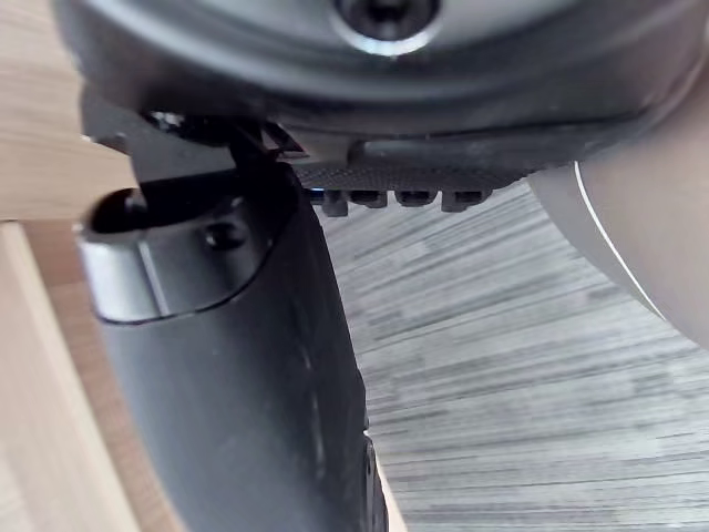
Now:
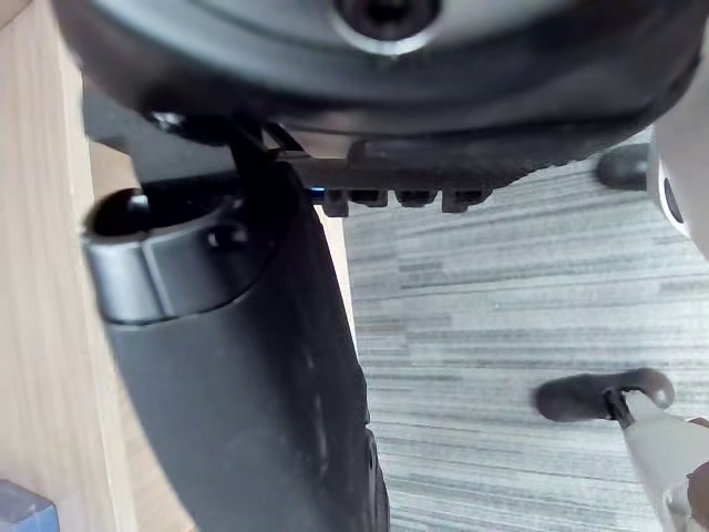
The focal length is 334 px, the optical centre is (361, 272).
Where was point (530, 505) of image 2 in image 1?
[540, 516]
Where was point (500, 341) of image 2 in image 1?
[469, 372]
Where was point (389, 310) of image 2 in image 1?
[371, 361]
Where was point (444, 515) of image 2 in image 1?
out of view
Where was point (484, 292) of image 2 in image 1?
[443, 330]
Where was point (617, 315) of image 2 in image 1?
[559, 329]
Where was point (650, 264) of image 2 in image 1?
[573, 278]
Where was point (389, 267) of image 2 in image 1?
[360, 323]
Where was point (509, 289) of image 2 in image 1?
[462, 324]
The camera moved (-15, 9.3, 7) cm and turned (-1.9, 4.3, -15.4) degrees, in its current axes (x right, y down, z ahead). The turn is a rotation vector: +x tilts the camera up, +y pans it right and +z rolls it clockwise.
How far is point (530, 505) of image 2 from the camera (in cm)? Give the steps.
Match in image 1: (540, 516)
Lens distortion: small
Without the rotation = (540, 516) rotated by (1.9, -4.3, 15.4) degrees = (440, 526)
Shift in x = 440 − 530 = -90 px
Pixels from centre = 440 − 361 = 79 px
Depth = (focal length × move right − pixels from centre × move ahead) / shift = (334 × (-15) − 79 × 7) / (-90) = (-5010 − 553) / (-90) = -5563 / (-90) = 61.8 cm
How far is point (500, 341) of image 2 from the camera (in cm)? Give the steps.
Match in image 1: (469, 372)
Lens distortion: small
Without the rotation = (469, 372) rotated by (1.9, -4.3, 15.4) degrees = (413, 379)
Shift in x = 413 − 500 = -87 px
Pixels from centre = 413 − 361 = 52 px
Depth = (focal length × move right − pixels from centre × move ahead) / shift = (334 × (-15) − 52 × 7) / (-87) = (-5010 − 364) / (-87) = -5374 / (-87) = 61.8 cm
